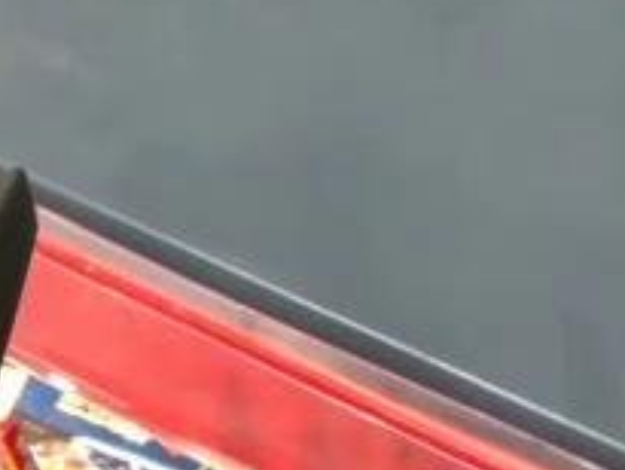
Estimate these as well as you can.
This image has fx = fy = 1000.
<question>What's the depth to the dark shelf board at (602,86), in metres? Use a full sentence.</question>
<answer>The picture puts the dark shelf board at (602,86) at a depth of 0.273 metres.</answer>
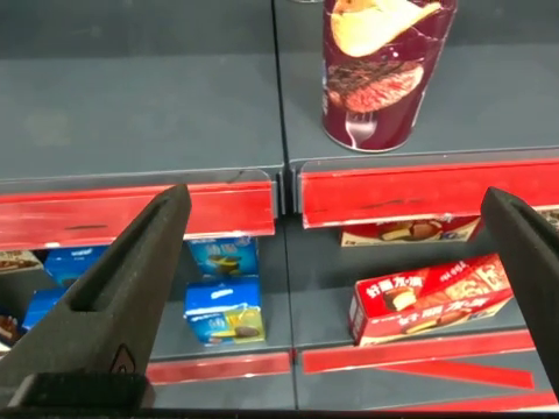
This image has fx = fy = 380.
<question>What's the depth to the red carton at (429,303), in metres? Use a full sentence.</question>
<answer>The picture puts the red carton at (429,303) at a depth of 0.481 metres.</answer>
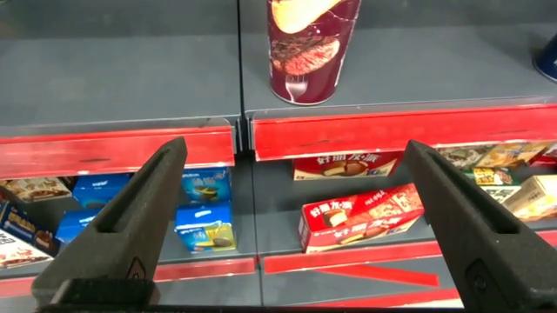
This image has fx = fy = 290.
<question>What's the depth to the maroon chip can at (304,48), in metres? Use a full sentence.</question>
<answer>The picture puts the maroon chip can at (304,48) at a depth of 0.214 metres.</answer>
